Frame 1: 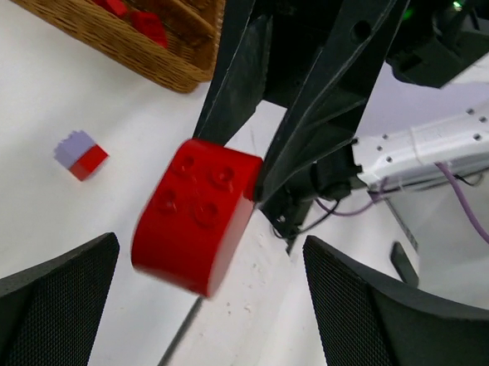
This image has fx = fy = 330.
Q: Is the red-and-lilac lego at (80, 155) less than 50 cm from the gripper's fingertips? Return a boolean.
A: True
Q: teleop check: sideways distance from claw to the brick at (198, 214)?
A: 0.2 cm left or so.
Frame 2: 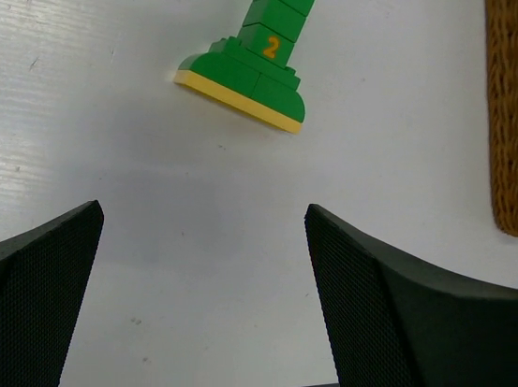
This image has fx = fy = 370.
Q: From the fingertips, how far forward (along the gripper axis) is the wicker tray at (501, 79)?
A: Looks like 21.3 cm.
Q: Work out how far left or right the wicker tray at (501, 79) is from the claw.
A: 28.1 cm right, roughly.
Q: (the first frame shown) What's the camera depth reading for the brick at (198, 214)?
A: 11.4 cm, roughly.
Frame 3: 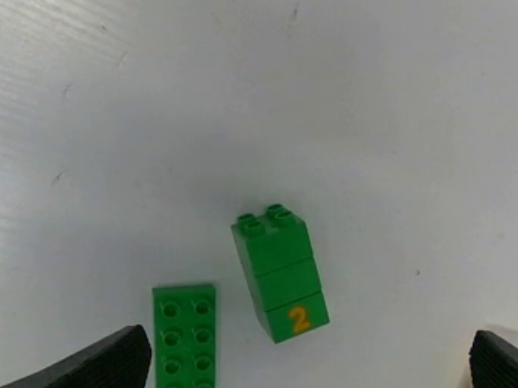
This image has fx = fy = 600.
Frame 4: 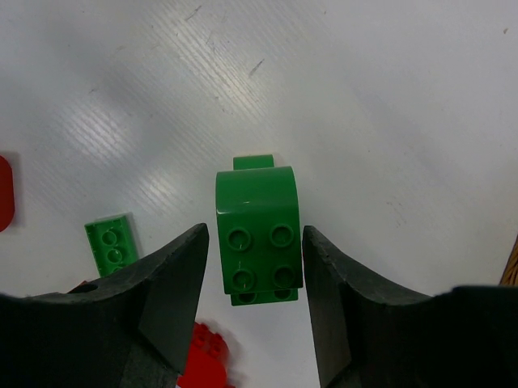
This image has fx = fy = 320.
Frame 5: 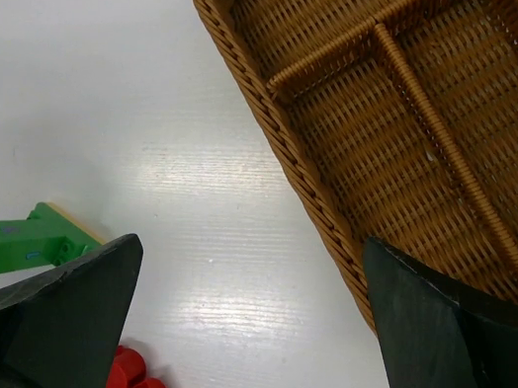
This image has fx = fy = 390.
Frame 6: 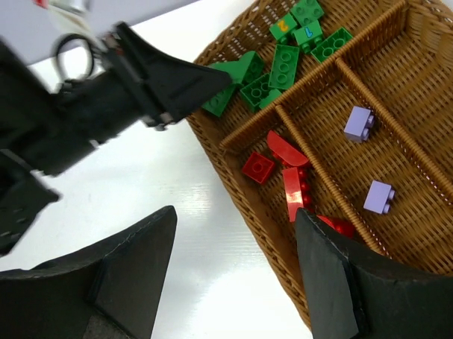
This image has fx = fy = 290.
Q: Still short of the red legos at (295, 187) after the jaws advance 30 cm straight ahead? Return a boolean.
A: False
